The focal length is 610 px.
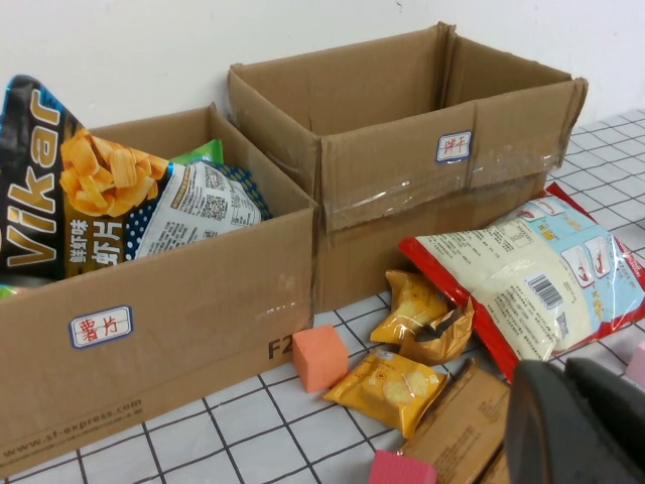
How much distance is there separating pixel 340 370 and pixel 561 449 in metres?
0.428

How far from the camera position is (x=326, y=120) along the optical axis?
2.120 feet

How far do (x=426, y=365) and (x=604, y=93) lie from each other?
640mm

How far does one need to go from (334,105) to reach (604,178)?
40.0cm

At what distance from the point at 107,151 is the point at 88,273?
84 mm

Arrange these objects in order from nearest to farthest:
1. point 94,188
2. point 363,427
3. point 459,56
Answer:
point 94,188, point 363,427, point 459,56

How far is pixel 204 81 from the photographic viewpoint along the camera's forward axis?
1.944 ft

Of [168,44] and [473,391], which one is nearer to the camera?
[473,391]

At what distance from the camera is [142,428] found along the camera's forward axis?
47.2 cm

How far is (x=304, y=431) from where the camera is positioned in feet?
1.550

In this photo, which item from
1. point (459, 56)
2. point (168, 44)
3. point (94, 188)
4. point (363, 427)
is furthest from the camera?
point (459, 56)

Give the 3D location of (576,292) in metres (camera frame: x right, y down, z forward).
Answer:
(0.215, 0.035, 0.510)

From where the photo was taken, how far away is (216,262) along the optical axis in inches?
16.50

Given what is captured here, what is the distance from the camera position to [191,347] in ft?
1.489

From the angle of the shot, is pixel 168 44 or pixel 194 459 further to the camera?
pixel 168 44

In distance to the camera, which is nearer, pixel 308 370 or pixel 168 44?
pixel 308 370

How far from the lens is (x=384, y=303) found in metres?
0.594

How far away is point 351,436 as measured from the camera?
18.45 inches

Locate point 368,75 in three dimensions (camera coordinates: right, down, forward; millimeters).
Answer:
(52, -185, 644)

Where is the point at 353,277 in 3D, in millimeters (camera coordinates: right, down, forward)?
(32, 26, 567)

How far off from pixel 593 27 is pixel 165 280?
2.352 feet

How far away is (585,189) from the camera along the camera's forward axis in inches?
30.84

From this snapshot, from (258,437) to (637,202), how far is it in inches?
22.25
